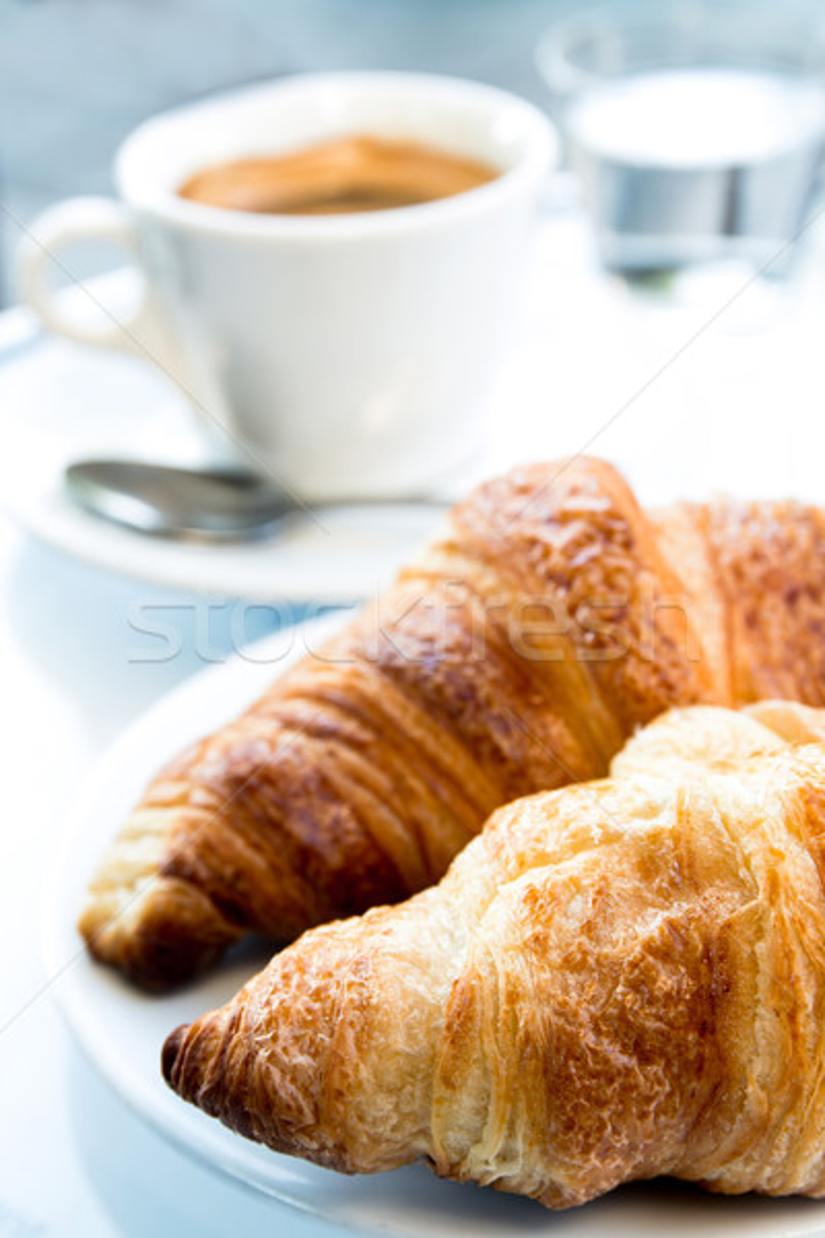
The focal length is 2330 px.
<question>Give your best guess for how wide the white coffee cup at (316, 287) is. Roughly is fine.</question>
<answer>approx. 9 cm</answer>
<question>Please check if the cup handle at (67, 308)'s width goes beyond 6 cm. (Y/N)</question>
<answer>N</answer>
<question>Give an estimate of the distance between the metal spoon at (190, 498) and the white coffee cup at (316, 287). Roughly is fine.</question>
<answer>approx. 5 cm</answer>
